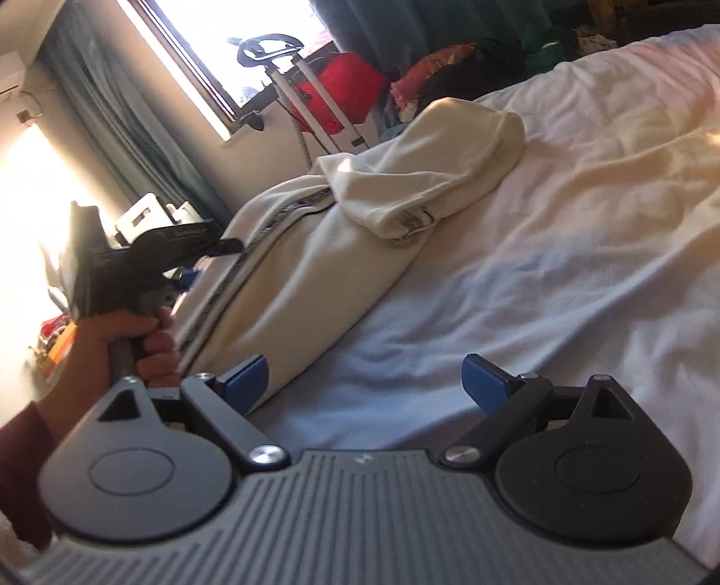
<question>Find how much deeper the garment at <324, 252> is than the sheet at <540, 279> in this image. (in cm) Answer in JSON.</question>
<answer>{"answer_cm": 8.7}</answer>
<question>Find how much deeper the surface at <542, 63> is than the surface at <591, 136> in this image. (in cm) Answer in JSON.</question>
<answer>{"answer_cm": 48.1}</answer>
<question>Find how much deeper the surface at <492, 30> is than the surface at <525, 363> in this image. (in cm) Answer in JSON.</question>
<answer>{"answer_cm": 92.4}</answer>
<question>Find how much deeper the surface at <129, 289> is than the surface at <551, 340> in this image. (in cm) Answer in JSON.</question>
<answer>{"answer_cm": 3.2}</answer>
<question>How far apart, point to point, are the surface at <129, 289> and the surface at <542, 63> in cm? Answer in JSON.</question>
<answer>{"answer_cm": 113.7}</answer>
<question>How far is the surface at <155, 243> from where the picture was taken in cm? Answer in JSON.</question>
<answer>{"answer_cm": 21.5}</answer>
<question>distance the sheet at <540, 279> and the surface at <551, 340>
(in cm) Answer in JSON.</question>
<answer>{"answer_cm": 5.4}</answer>
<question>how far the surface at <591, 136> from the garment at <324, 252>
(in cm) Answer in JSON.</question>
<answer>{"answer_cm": 31.7}</answer>
